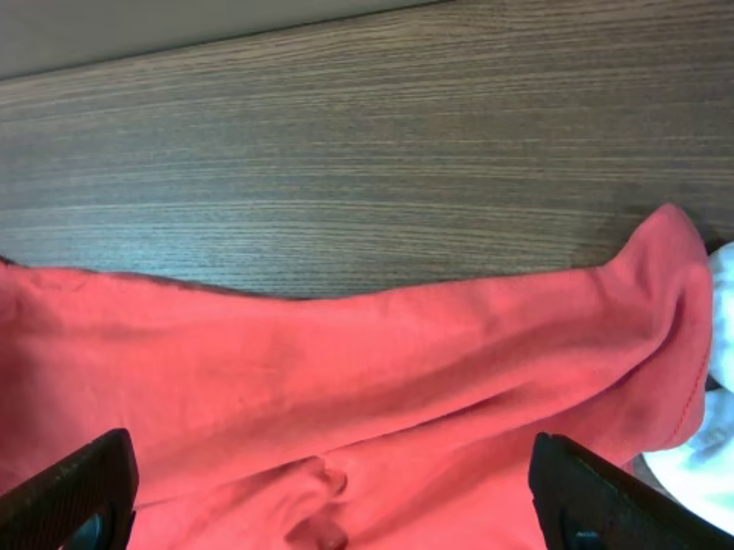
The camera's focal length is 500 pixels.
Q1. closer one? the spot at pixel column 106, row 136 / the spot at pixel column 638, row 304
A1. spot at pixel column 638, row 304

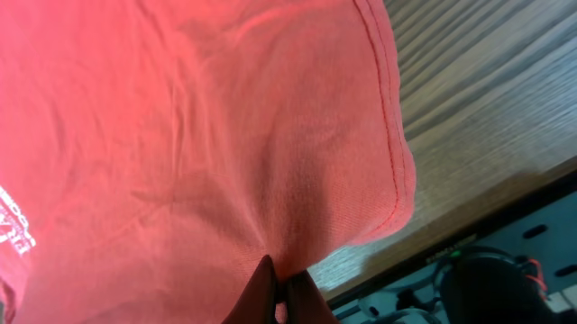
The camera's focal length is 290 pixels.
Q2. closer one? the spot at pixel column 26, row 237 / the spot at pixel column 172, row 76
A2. spot at pixel column 172, row 76

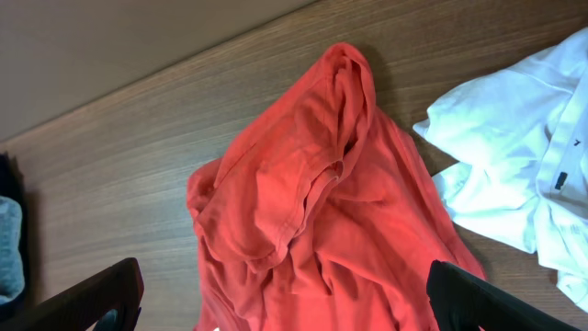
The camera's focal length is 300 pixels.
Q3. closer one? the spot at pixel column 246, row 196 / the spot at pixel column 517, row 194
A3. spot at pixel column 517, row 194

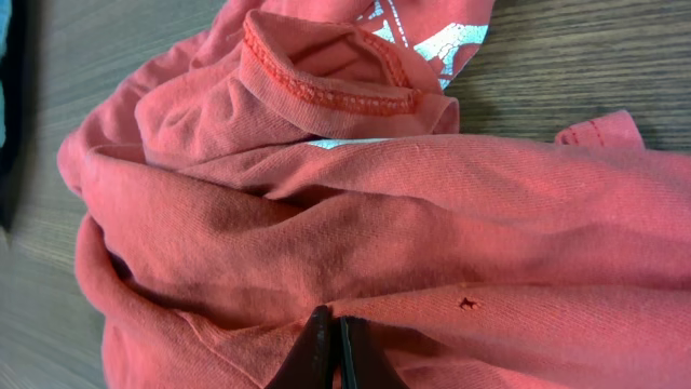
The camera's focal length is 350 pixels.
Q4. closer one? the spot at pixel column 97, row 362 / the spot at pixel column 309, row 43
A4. spot at pixel column 309, row 43

